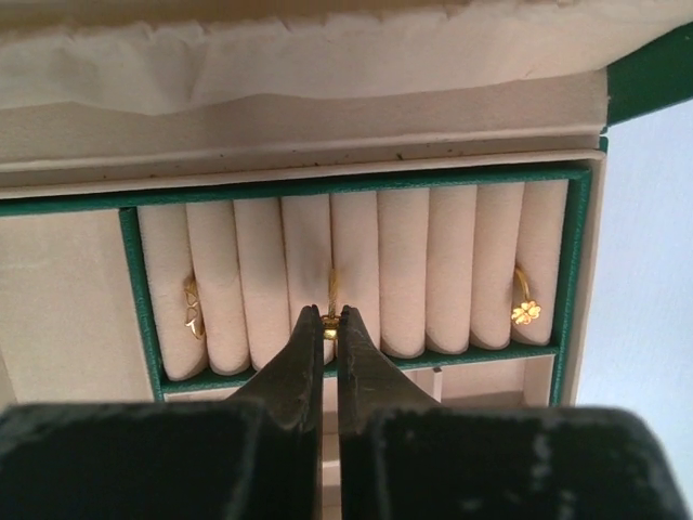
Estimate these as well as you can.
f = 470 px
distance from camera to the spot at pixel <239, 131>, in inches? 5.3 in
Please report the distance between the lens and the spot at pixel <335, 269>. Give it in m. 0.157 m
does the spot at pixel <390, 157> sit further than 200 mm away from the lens no
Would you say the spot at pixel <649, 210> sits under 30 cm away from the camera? yes
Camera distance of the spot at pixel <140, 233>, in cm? 14.5 cm
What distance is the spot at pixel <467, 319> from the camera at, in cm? 16.7 cm
